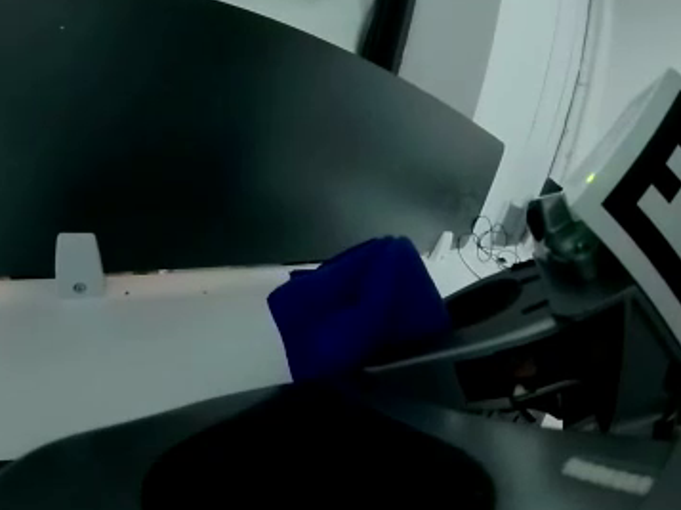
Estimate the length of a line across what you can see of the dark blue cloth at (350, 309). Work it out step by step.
Real size: about 7.8 cm
Edges: (283, 338), (427, 277)
Size in pixels = sqrt((427 - 283)^2 + (338 - 277)^2) = 156 px
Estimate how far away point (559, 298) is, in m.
0.082
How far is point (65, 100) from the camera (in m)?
0.153
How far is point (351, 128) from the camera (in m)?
0.298
